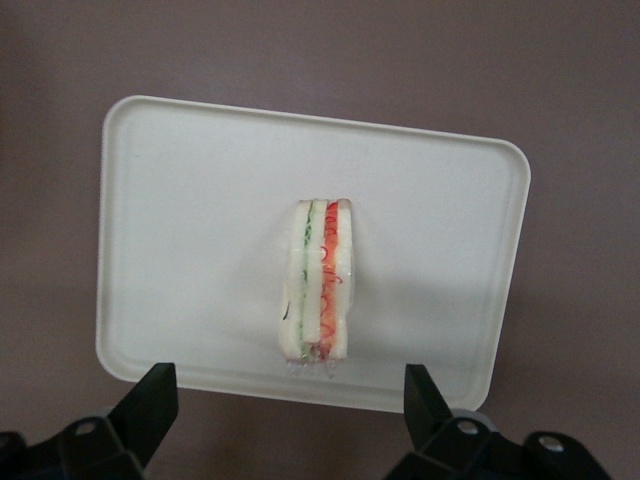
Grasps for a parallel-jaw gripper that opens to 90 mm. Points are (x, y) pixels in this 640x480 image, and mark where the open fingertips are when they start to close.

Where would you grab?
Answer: [[273, 270], [362, 278]]

